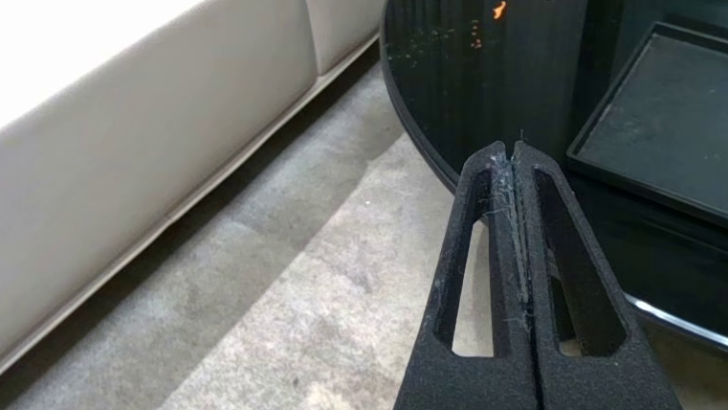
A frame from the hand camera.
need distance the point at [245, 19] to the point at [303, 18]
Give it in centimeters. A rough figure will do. 15
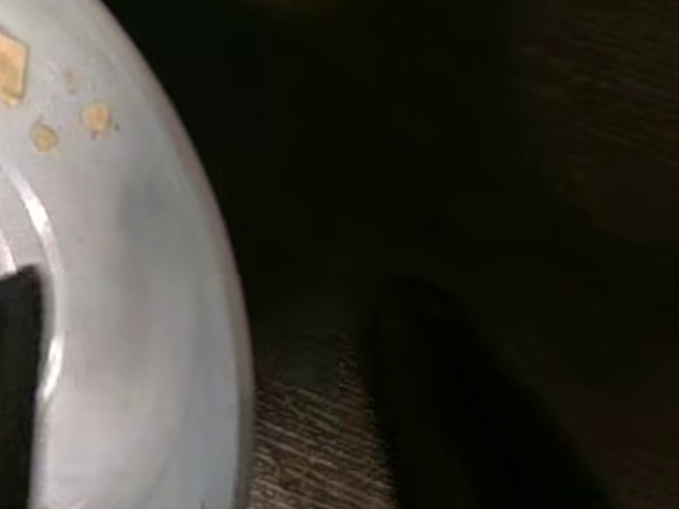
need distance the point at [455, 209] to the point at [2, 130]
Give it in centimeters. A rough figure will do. 6
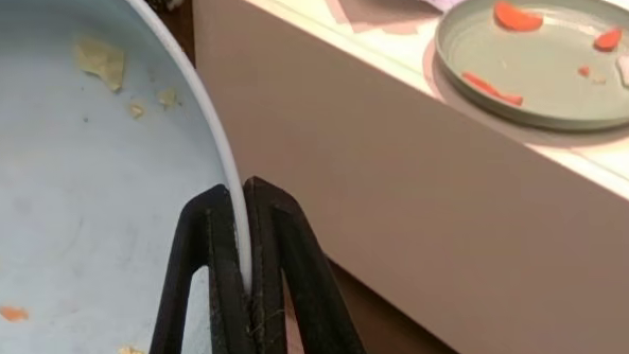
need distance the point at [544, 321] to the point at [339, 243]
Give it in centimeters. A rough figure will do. 25
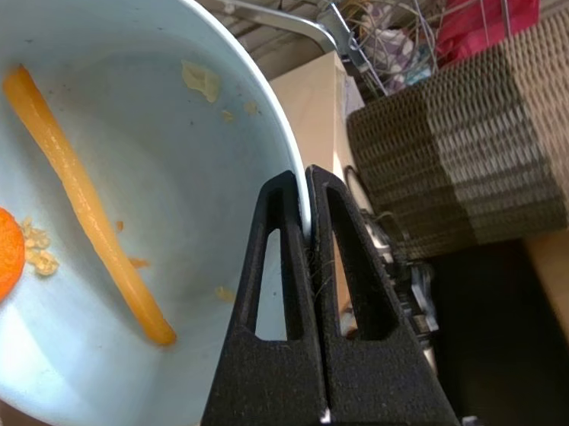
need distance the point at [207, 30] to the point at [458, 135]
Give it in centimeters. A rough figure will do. 63
